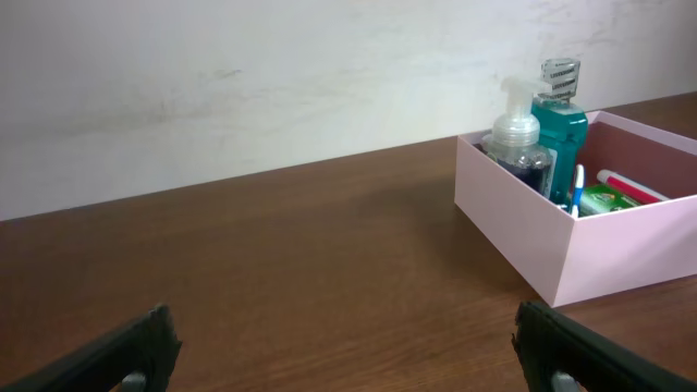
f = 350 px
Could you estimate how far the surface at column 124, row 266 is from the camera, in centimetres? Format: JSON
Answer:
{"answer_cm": 42.2}
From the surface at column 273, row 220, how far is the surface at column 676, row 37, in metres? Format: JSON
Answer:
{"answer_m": 0.852}
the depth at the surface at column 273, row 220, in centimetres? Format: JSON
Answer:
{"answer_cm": 47.3}
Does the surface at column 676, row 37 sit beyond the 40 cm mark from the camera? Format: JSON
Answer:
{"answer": true}
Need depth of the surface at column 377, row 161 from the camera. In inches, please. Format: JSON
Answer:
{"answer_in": 23.5}
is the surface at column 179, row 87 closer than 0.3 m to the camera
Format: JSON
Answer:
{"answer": false}
